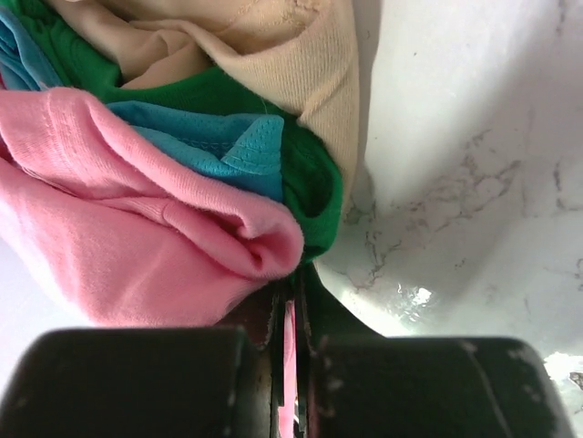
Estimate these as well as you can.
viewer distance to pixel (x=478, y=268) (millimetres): 89
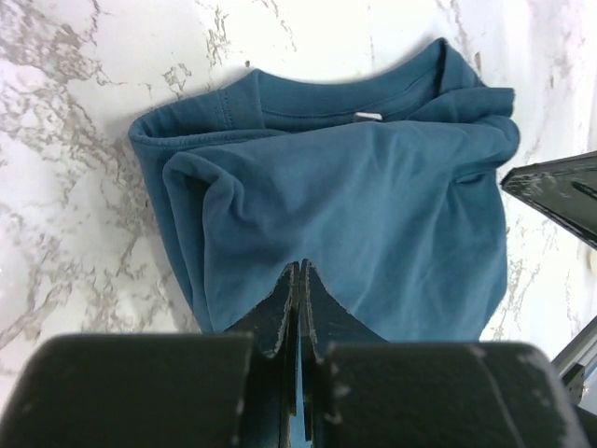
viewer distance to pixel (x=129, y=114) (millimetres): 152
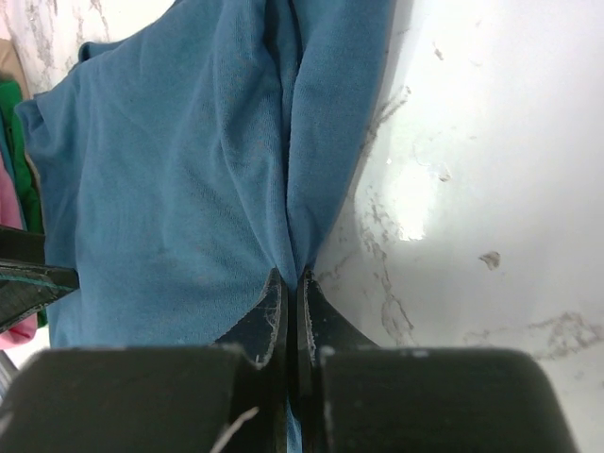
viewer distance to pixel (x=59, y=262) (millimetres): 269
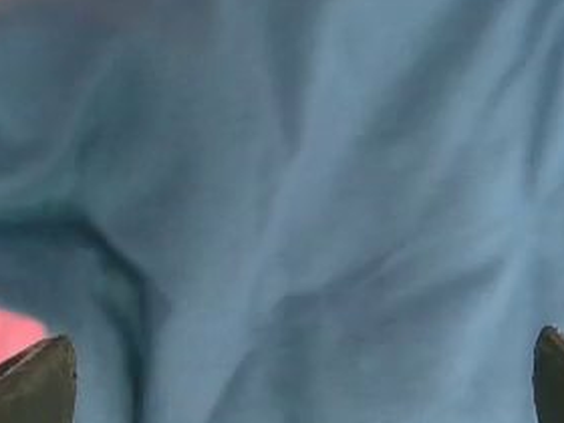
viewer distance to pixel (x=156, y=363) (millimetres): 210
